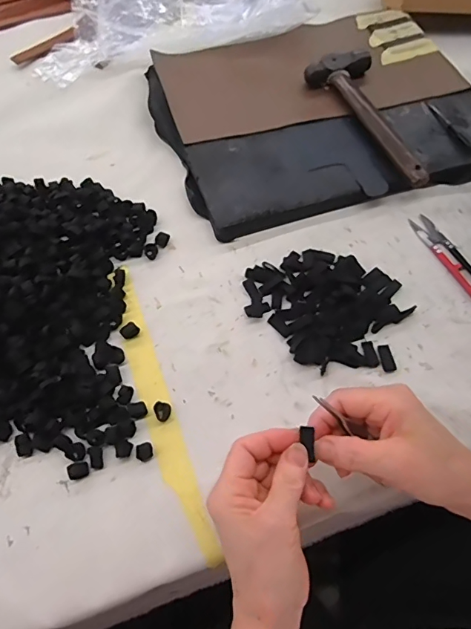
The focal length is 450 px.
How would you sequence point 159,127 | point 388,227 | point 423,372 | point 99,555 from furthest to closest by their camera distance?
point 159,127 > point 388,227 > point 423,372 > point 99,555

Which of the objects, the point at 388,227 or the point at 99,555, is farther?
the point at 388,227

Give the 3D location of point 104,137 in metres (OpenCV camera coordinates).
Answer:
(-0.148, -0.201, 0.509)

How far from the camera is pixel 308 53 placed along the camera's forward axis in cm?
55.9

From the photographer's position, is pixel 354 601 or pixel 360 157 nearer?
pixel 360 157

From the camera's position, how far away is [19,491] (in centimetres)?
33.4

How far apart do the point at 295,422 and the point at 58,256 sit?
0.863ft

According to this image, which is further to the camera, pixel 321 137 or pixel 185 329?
pixel 321 137

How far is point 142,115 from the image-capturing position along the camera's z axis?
0.525 metres

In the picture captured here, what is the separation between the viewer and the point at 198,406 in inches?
14.43

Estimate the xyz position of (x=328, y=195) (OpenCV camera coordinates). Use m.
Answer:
(0.094, -0.120, 0.459)

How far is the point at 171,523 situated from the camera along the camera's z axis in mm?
327

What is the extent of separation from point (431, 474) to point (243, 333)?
0.190 metres

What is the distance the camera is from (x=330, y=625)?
1.704ft

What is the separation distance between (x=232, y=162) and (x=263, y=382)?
0.784 feet

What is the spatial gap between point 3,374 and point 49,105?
35.0cm

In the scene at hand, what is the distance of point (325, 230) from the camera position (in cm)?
45.5

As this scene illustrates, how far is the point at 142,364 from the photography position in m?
0.381

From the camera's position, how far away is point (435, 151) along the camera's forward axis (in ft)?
1.616

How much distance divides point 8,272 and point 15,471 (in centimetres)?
17.4

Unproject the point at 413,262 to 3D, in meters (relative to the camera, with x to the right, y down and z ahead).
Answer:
(0.173, -0.050, 0.441)

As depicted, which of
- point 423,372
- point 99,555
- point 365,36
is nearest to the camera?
point 99,555

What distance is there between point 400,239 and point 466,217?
80 millimetres
